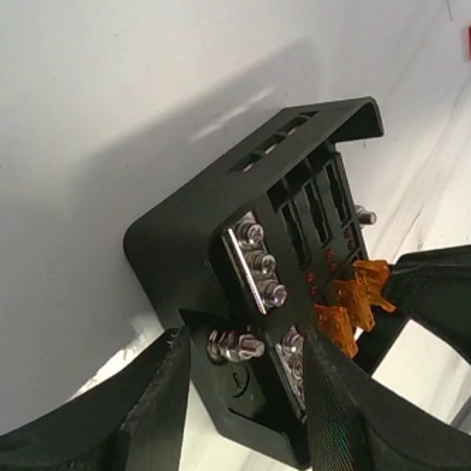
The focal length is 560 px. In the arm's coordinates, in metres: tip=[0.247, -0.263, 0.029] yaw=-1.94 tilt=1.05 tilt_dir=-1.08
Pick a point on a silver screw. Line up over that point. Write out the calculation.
Silver screw: pixel (263, 262)
Spot straight below the gripper: (222, 334)
Offset right in the image ≈ 0.006 m
Offset up in the image ≈ 0.020 m
Image right, in the arm's axes = (cos(yaw), sin(yaw)) = (cos(-1.94), sin(-1.94)) = (-0.361, -0.933)
Image up, in the arm's axes = (-sin(yaw), cos(yaw)) = (0.933, -0.361)
Move = offset right × image right + offset up × image up = 0.006 × (-0.361, -0.933) + 0.020 × (0.933, -0.361) = (0.016, -0.013) m
Target = tip + move = (0.247, -0.263) + (0.016, -0.013) = (0.263, -0.276) m
Distance to move = √(0.016² + (-0.013)²) = 0.021 m
Lined up already (within 0.02 m)? 0.021 ≥ 0.02, so no
